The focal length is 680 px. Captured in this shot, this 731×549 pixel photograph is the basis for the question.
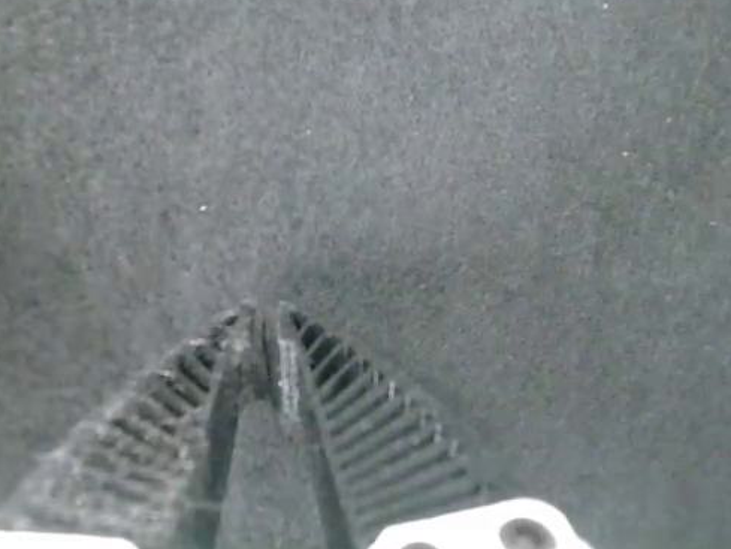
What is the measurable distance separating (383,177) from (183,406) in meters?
0.060

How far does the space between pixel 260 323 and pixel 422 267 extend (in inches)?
1.34

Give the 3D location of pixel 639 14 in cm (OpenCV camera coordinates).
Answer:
(5.4, -5.1, 13.5)

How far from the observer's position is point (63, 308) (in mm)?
130

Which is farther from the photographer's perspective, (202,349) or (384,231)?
(384,231)

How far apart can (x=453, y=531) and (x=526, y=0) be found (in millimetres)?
100

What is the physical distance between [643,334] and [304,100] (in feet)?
0.274

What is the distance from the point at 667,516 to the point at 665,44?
0.097 metres

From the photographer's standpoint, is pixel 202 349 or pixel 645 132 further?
pixel 645 132

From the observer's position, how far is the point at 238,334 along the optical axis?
0.117 m

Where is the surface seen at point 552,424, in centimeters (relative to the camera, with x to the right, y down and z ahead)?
(3.8, 3.0, 14.5)

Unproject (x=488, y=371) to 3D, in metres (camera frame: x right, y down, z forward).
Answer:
(0.025, 0.020, 0.142)

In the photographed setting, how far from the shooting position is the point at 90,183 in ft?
0.418

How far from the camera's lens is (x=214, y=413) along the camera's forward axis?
9.9 cm

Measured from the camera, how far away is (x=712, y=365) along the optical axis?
0.482ft

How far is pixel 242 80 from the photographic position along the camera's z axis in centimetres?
12.8

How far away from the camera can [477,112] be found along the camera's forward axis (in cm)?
13.4

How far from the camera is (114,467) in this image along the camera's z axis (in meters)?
0.086

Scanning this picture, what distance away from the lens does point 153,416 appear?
9.5cm

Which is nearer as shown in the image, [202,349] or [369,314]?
[202,349]
